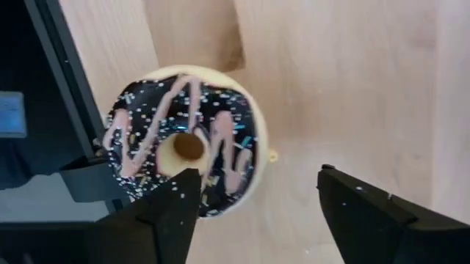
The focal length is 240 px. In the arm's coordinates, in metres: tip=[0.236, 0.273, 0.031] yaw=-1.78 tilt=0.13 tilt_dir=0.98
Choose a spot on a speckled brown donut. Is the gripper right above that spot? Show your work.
Speckled brown donut: pixel (183, 149)
Spot straight below the gripper: (259, 166)
Error right in the image ~ -0.041 m
Error up in the image ~ 0.004 m
Image right, in the arm's axes = (cos(yaw), sin(yaw)) = (cos(-1.78), sin(-1.78)) = (-0.208, -0.978)
Image up, in the arm's axes = (-sin(yaw), cos(yaw)) = (0.978, -0.208)
Move = error right * image right + error up * image up = -0.041 * (-0.208, -0.978) + 0.004 * (0.978, -0.208) = (0.012, 0.039) m
Target = tip + move = (0.236, 0.273) + (0.012, 0.039) = (0.248, 0.312) m
Length of the move = sqrt(0.012**2 + 0.039**2) = 0.041 m
Lined up (within 0.02 m)? 0.041 >= 0.02, so no
